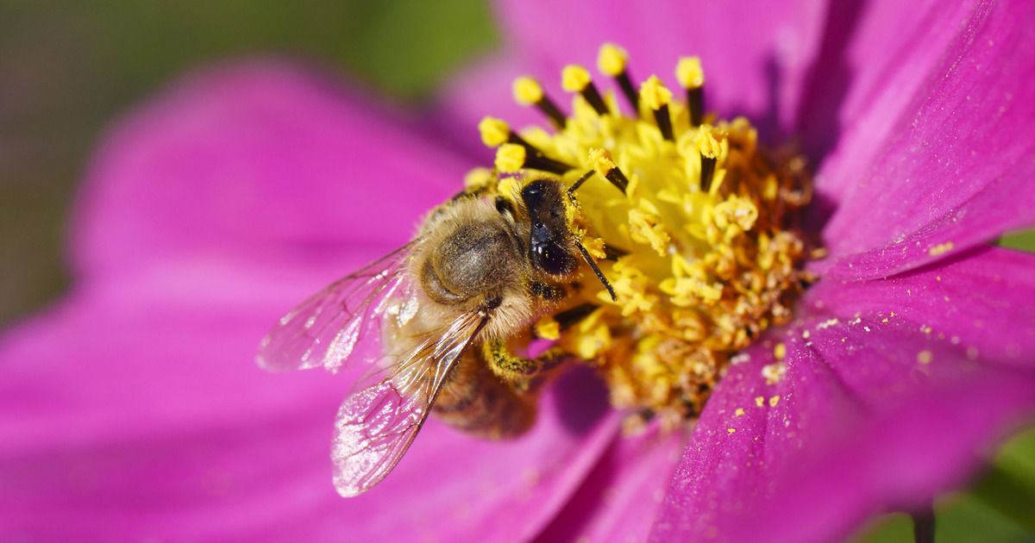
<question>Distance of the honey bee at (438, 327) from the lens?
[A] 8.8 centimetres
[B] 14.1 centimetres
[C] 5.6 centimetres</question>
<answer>[C] 5.6 centimetres</answer>
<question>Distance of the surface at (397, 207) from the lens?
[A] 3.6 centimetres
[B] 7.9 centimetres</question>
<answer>[B] 7.9 centimetres</answer>
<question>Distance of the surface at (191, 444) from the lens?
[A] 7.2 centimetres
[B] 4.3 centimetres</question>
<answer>[A] 7.2 centimetres</answer>
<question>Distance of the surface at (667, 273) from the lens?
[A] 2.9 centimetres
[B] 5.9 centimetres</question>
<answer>[B] 5.9 centimetres</answer>
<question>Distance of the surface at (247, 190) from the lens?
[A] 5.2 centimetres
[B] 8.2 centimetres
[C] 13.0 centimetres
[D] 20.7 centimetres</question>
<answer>[B] 8.2 centimetres</answer>
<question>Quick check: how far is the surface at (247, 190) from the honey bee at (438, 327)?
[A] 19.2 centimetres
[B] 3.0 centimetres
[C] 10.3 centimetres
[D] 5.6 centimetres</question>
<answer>[B] 3.0 centimetres</answer>
